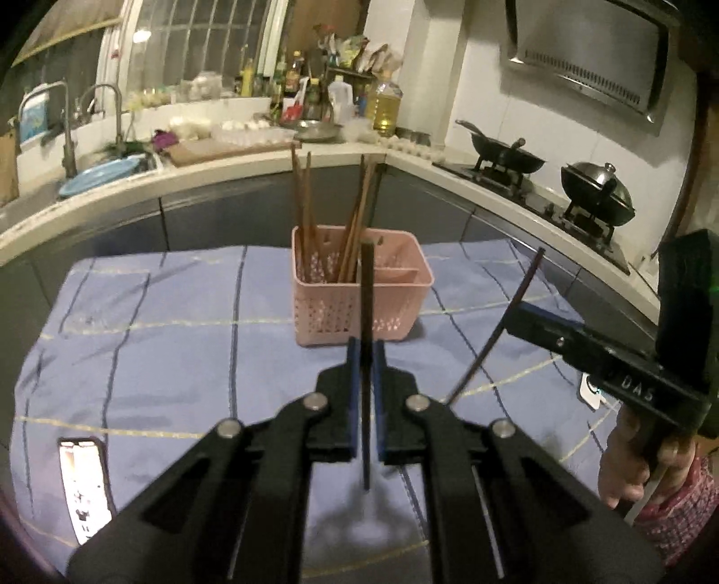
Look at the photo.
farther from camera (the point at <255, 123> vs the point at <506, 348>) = The point at <255, 123>
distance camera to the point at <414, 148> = 957 mm
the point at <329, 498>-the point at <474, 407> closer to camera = The point at <329, 498>
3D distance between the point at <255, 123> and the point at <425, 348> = 835 mm
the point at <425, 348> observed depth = 366 mm
